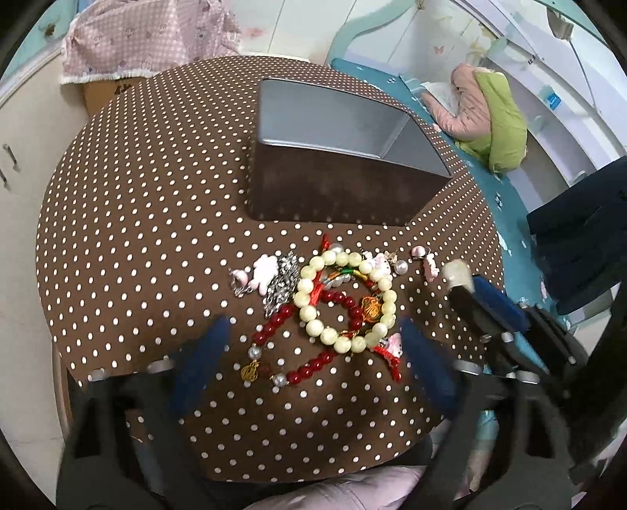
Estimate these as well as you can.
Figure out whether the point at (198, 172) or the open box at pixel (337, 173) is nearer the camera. the open box at pixel (337, 173)
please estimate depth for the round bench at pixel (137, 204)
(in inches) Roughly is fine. 6 in
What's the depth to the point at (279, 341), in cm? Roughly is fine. 14 cm
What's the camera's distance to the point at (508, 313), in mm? 122 mm
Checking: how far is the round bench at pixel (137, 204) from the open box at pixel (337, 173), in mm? 149 mm
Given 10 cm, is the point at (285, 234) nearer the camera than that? no
